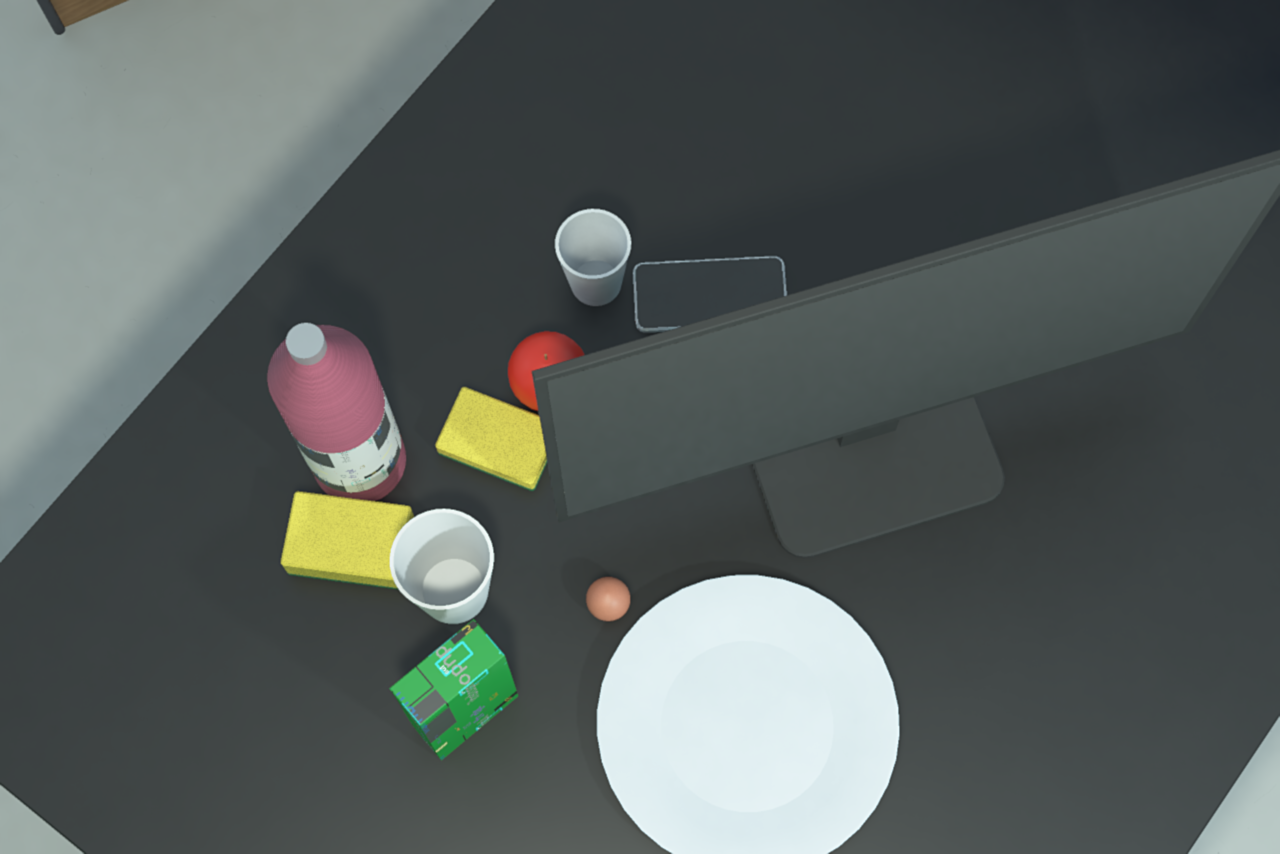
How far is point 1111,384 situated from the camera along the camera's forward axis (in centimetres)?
196.5

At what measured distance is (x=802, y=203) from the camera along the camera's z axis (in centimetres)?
202.8

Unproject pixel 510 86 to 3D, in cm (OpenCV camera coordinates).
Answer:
(-12.9, -33.9, 207.2)

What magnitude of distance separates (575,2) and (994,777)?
870mm

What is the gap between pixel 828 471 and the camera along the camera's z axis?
1930 mm

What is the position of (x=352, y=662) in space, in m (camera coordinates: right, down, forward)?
(-0.261, 0.214, 1.888)

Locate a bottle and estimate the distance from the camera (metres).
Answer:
(337,411), 1.709 metres

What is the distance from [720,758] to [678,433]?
323mm

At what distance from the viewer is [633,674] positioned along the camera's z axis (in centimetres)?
186.6

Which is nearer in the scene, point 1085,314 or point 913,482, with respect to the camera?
point 1085,314

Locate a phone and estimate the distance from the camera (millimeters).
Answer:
[702, 289], 1991 millimeters

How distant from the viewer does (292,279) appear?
2.01 m

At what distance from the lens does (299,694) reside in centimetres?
187.9

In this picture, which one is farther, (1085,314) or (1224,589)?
(1224,589)

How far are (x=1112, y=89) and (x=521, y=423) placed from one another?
0.68 meters

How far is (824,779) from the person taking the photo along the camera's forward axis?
1.84 m

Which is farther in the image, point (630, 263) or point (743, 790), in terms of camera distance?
point (630, 263)

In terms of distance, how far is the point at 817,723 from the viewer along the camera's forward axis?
1.86 metres

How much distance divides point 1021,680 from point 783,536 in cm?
25.0
